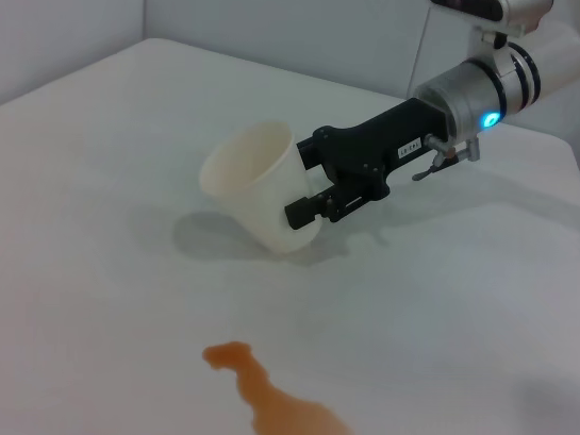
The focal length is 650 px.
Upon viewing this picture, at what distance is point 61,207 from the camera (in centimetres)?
49.8

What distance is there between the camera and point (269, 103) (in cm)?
77.9

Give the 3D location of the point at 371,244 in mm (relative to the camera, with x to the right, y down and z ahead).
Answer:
(68, 22, 537)

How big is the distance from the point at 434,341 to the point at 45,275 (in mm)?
262

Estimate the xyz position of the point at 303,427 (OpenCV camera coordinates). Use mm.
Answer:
(7, 114, 356)

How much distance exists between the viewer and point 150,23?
910 millimetres

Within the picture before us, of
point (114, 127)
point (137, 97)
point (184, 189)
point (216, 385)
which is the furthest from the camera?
point (137, 97)

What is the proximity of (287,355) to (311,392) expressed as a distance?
0.104ft

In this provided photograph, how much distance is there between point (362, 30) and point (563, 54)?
403 millimetres

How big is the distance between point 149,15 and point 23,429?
0.702m

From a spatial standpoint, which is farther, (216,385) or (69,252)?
(69,252)

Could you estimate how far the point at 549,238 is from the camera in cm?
60.1

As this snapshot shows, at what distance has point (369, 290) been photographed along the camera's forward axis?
1.572ft

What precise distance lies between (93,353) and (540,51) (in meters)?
0.368

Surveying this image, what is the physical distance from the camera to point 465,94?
18.49 inches

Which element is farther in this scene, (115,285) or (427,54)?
(427,54)

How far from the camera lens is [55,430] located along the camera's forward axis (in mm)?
324

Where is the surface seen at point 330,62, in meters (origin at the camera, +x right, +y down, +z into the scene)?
(0.055, -0.211, 0.878)

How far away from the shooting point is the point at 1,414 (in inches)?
12.86

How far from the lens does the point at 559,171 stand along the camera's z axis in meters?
0.751

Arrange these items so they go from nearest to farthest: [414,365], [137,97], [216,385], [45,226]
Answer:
[216,385] → [414,365] → [45,226] → [137,97]

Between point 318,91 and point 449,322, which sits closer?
point 449,322

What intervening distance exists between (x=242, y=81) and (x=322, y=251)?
386 mm
